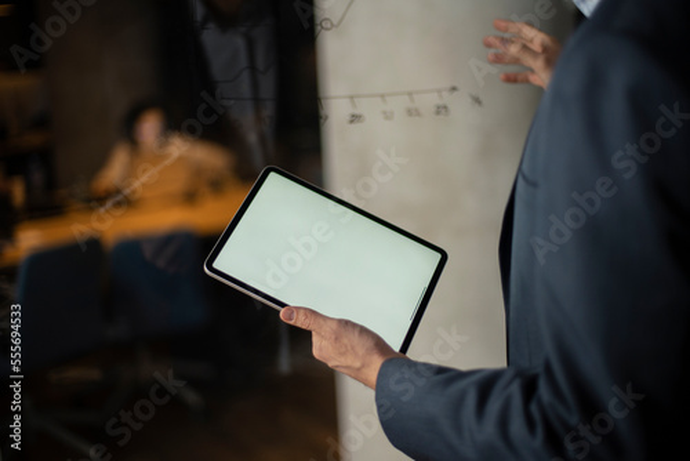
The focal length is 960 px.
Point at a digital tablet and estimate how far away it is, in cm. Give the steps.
Location: (326, 258)
Edges: (229, 225), (431, 294)
Size in the image = sqrt((431 - 229)^2 + (294 - 225)^2) = 213 px
Physical size: about 23.0 cm
Distance from the camera = focal length * physical size / size in the image = 960 * 23.0 / 213 = 103.7 cm
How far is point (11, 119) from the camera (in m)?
1.126
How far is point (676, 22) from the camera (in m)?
0.811
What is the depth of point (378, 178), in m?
1.313
